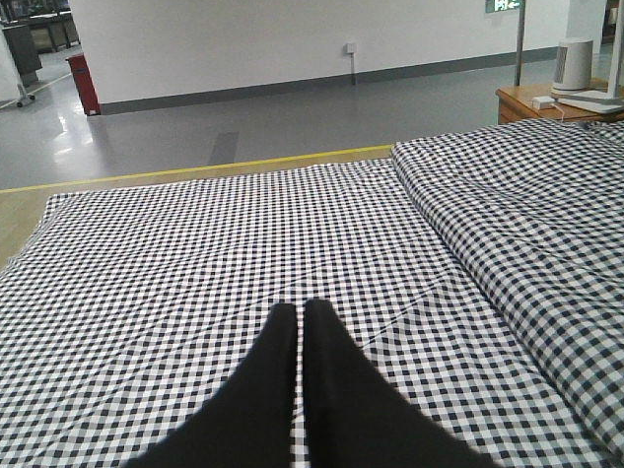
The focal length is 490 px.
[INFO] camera-to-spot at (247, 62) distance: 464.1 centimetres
[INFO] lens-to-spot at (580, 229) distance: 84.9 centimetres
[INFO] lens-to-spot at (259, 194) distance: 134.8 centimetres
[INFO] depth at the spot at (191, 337): 84.0 centimetres
[INFO] dist the spot at (502, 136) to the spot at (580, 229): 48.6 centimetres
[INFO] further back: the spot at (502, 136) or the spot at (26, 284): the spot at (502, 136)
[INFO] the spot at (270, 236) z distance from camera: 112.0 centimetres
